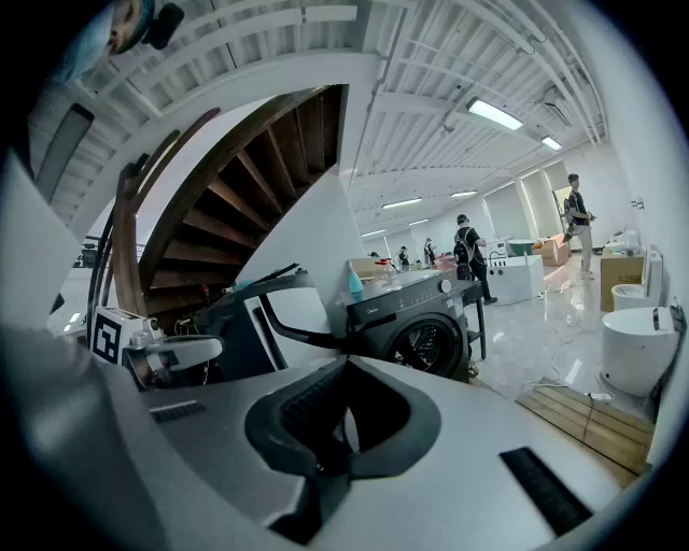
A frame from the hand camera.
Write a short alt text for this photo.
Fisheye view of a bright white room with a wooden staircase, a dark front-loading washing machine, toilets and several people.
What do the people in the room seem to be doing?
Working among household appliances and fixtures
what is distance of the washing machine @ column 420, row 324 to the camera
Give it in m. Digits only.
0.73
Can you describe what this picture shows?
A wide fisheye view from a gripper shows a white room with a shiny floor, where people stand among appliances, boxes and toilets, with a dark washing machine and a brown wooden staircase nearby.
